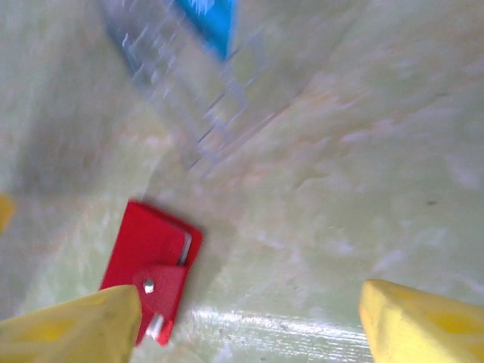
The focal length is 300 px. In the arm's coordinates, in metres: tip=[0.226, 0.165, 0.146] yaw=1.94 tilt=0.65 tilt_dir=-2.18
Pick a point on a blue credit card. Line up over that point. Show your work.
Blue credit card: at (212, 17)
Where the gripper would land: (319, 245)
Error right in the image ≈ -0.034 m
Error up in the image ≈ 0.129 m
Image right, in the arm's axes = (cos(yaw), sin(yaw)) = (cos(1.94), sin(1.94)) = (-0.361, 0.933)
Image up, in the arm's axes = (-sin(yaw), cos(yaw)) = (-0.933, -0.361)
Move = error right × image right + error up × image up = -0.034 × (-0.361, 0.933) + 0.129 × (-0.933, -0.361) = (-0.108, -0.078) m
New position = tip + move = (0.226, 0.165) + (-0.108, -0.078) = (0.118, 0.087) m
Length of the move = √((-0.108)² + (-0.078)²) = 0.133 m
Already lined up (within 0.02 m)? 0.133 ≥ 0.02, so no
